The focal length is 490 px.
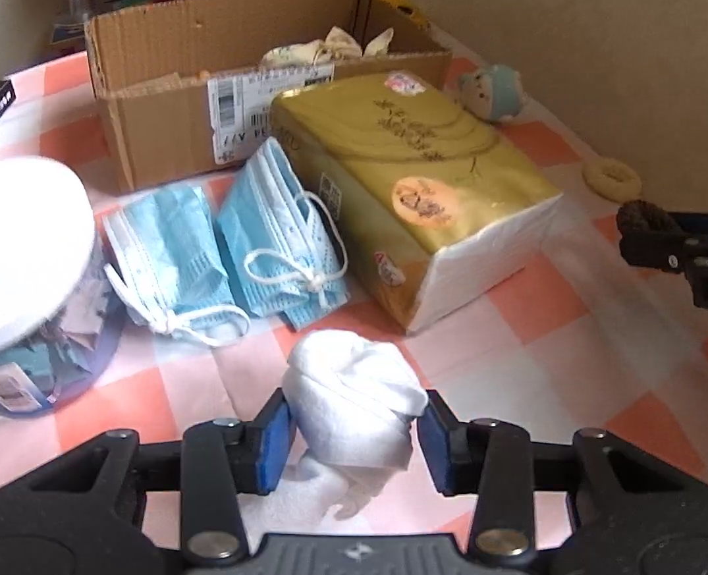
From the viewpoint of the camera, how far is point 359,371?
0.443 ft

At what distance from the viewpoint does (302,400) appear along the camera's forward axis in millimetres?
133

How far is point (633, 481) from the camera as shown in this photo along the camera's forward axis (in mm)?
77

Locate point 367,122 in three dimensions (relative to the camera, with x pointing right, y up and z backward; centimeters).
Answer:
(0.6, 8.3, -23.7)

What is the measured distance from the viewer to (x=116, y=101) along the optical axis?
21.5 centimetres

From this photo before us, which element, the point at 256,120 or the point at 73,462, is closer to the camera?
the point at 73,462

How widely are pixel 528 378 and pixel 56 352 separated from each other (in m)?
0.212

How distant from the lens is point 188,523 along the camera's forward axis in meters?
0.065

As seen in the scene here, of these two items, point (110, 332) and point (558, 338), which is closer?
point (110, 332)

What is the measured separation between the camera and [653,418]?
0.216 m

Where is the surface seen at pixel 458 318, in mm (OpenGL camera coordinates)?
(53, -16, -245)

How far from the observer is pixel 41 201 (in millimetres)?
170

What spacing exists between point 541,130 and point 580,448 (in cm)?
34.7

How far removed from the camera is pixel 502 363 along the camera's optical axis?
231 millimetres

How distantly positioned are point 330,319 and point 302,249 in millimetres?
36

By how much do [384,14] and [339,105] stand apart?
6.45 inches

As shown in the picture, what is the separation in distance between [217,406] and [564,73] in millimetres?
386

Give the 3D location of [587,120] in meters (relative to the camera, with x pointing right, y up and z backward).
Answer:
(0.202, 0.144, -0.373)

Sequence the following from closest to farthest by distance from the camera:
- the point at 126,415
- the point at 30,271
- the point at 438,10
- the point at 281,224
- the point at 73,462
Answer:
1. the point at 73,462
2. the point at 30,271
3. the point at 126,415
4. the point at 281,224
5. the point at 438,10

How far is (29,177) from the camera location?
17.6 centimetres

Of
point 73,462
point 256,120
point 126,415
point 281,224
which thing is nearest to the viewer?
point 73,462

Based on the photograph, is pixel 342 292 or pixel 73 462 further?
pixel 342 292

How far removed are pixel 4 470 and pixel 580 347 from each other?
0.947 ft
